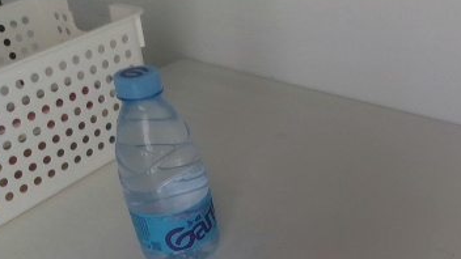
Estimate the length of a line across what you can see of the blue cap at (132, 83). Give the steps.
Physical span ≈ 2.9 cm
Edge pixels: (116, 87), (159, 78)
Span in pixels = √((159 - 116)² + (87 - 78)²) = 44 px
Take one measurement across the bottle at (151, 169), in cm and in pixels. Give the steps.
Physical span ≈ 6.1 cm
Edge pixels: (119, 179), (199, 157)
Span in pixels = √((199 - 119)² + (179 - 157)²) = 83 px
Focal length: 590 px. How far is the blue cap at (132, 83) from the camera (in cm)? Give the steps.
Distance = focal length × physical span / span in pixels = 590 × 2.9 / 44 = 38.9 cm
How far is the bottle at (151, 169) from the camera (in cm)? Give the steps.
Distance = focal length × physical span / span in pixels = 590 × 6.1 / 83 = 43.4 cm
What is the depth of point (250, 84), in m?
0.814
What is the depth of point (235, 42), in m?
0.783
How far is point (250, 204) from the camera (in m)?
0.568
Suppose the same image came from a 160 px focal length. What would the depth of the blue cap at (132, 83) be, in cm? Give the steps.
Distance = focal length × physical span / span in pixels = 160 × 2.9 / 44 = 10.5 cm
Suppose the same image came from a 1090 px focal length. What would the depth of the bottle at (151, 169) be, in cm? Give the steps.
Distance = focal length × physical span / span in pixels = 1090 × 6.1 / 83 = 80.1 cm
